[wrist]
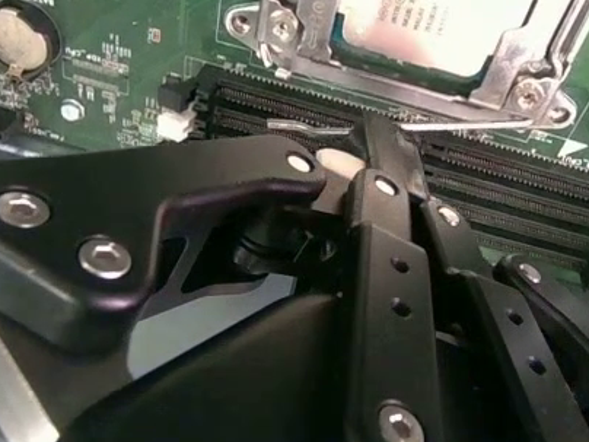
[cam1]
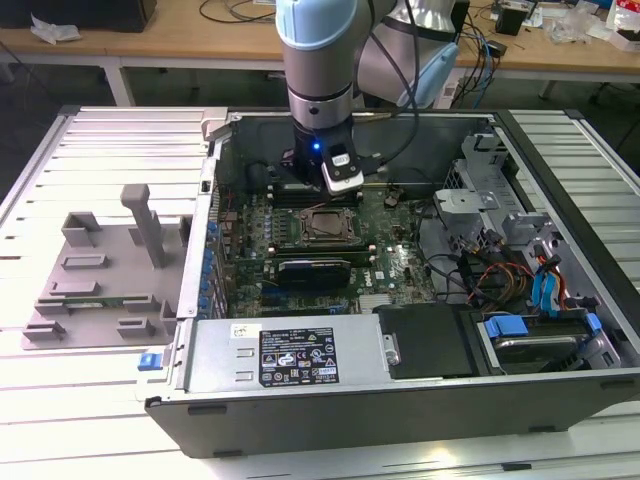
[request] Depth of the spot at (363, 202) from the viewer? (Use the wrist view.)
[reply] 10.8 cm.
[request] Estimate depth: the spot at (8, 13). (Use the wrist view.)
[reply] 17.0 cm.
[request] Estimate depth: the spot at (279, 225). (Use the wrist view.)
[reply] 10.7 cm.
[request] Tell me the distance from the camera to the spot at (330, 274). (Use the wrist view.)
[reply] 10.5 cm.
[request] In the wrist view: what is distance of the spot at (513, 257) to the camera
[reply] 11.9 cm.
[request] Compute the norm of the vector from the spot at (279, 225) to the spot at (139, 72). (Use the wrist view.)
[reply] 9.9 cm.
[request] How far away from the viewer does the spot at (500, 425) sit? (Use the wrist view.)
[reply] 7.8 cm.
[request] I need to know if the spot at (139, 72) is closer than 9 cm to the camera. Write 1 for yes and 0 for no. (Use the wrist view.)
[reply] 0
